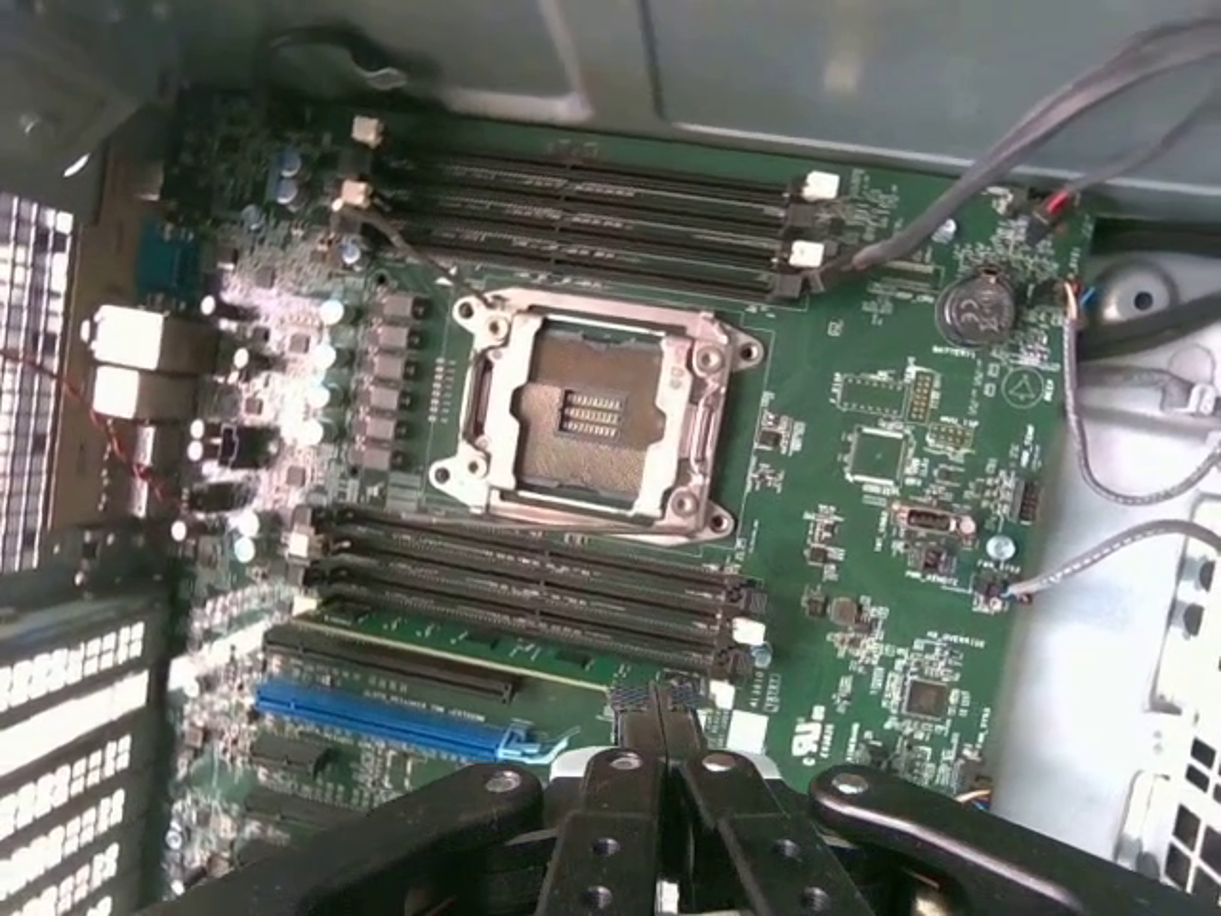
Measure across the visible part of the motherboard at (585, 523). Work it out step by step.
Real size ≈ 30.0 cm
Endpoints: (136, 488), (1034, 559)
Apparent size = sqrt((1034 - 136)^2 + (559 - 488)^2) = 901 px
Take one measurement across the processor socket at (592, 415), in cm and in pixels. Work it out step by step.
Real size ≈ 8.5 cm
Endpoints: (464, 398), (717, 432)
Apparent size = sqrt((717 - 464)^2 + (432 - 398)^2) = 255 px
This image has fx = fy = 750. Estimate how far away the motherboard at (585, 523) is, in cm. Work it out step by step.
Distance = focal length * real size / apparent size = 750 * 30.0 / 901 = 25.0 cm
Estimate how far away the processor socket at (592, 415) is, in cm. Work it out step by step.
Distance = focal length * real size / apparent size = 750 * 8.5 / 255 = 25.0 cm
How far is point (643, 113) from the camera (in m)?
0.231
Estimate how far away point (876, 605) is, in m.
0.242
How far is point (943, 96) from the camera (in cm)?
19.2
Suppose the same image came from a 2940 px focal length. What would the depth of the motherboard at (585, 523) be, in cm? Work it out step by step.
Distance = focal length * real size / apparent size = 2940 * 30.0 / 901 = 97.9 cm
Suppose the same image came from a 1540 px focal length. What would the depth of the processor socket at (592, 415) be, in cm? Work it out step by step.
Distance = focal length * real size / apparent size = 1540 * 8.5 / 255 = 51.3 cm
